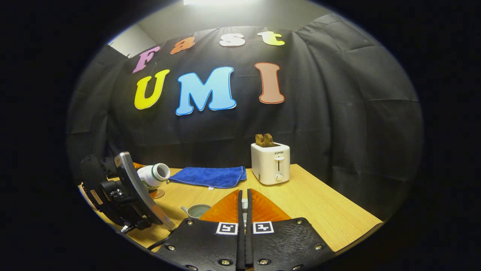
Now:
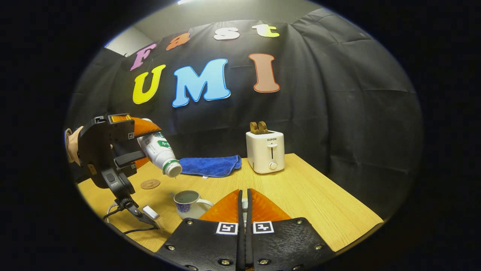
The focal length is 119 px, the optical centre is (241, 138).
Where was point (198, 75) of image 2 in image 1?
[203, 83]
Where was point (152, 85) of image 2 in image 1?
[155, 90]
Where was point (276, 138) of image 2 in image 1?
[282, 151]
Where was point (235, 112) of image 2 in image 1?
[240, 123]
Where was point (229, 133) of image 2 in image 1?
[233, 143]
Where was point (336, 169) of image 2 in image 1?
[337, 179]
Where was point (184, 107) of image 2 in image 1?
[188, 116]
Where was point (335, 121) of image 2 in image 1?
[338, 132]
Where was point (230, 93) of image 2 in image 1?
[236, 103]
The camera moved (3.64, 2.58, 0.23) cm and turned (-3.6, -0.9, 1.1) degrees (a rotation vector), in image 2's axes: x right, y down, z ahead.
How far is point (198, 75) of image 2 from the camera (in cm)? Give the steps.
In image 1: (203, 83)
Lens distortion: too large to triangulate
Estimated depth ≈ 59.0 cm
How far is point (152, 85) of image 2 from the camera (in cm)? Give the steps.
In image 1: (155, 90)
Lens distortion: too large to triangulate
Estimated depth ≈ 56.0 cm
